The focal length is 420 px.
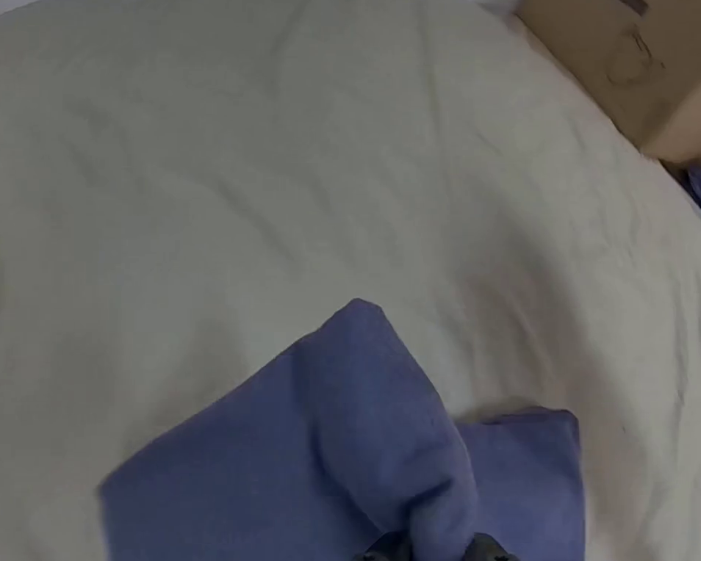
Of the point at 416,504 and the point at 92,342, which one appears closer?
the point at 416,504

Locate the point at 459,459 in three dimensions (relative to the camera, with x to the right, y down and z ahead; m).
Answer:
(0.030, 0.051, 0.109)

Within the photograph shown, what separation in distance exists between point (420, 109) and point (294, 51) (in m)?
0.192

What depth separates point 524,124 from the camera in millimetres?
505

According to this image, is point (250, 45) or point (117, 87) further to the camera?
point (250, 45)

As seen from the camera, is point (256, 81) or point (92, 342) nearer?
point (92, 342)

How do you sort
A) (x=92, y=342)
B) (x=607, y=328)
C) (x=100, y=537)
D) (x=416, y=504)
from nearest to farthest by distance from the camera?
(x=416, y=504)
(x=100, y=537)
(x=92, y=342)
(x=607, y=328)

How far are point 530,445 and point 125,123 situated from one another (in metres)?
0.462

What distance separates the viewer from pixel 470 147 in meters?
0.440

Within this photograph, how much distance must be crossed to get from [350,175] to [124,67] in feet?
1.130

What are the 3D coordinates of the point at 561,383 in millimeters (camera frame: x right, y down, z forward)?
(160, 77, 283)

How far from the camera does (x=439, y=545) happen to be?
0.086 meters

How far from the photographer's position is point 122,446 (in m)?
0.214

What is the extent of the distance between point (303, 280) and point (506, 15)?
0.951 metres

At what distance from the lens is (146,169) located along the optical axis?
13.52 inches

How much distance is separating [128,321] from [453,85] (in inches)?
18.97

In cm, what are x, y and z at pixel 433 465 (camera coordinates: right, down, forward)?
(2.2, 5.1, 10.6)

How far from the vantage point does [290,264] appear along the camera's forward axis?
306 millimetres

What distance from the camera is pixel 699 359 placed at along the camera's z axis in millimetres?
328

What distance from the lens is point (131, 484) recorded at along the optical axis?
199 millimetres

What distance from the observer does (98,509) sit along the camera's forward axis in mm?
190

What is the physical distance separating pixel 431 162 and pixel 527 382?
0.238 meters

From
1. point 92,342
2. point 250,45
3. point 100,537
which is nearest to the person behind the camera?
point 100,537
